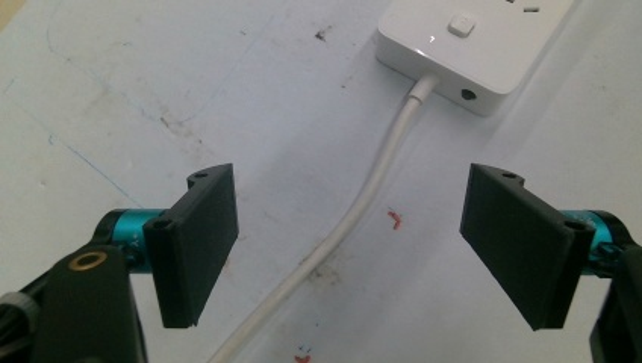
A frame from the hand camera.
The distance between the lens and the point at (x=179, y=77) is 241 mm.
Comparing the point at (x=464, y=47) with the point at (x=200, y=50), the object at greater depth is the point at (x=200, y=50).
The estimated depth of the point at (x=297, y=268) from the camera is 198 mm.
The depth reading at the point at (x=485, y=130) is 198 mm.
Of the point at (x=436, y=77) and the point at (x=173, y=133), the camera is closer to the point at (x=436, y=77).
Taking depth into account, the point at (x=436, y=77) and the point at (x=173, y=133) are 179 mm apart.
